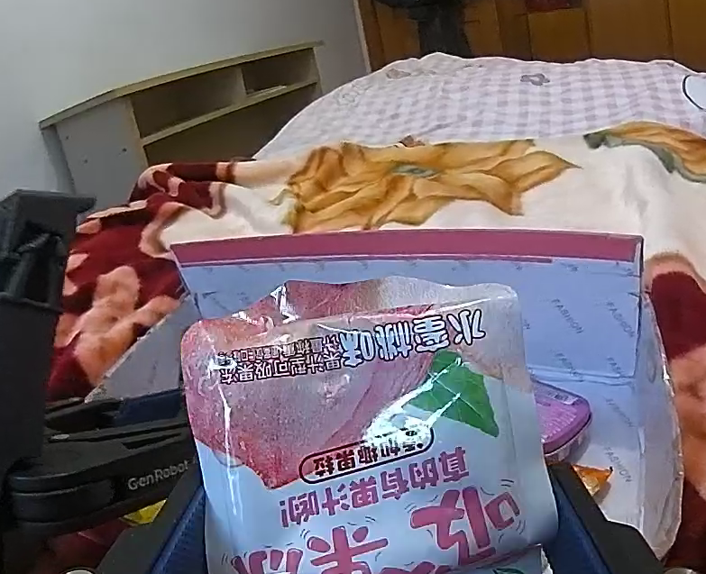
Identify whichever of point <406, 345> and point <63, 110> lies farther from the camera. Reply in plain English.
Point <63, 110>.
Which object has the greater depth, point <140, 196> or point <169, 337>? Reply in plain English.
Point <140, 196> sits farther back.
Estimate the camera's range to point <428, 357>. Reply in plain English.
Depth: 10.4 cm.
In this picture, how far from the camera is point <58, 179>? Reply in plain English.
156.4 cm.
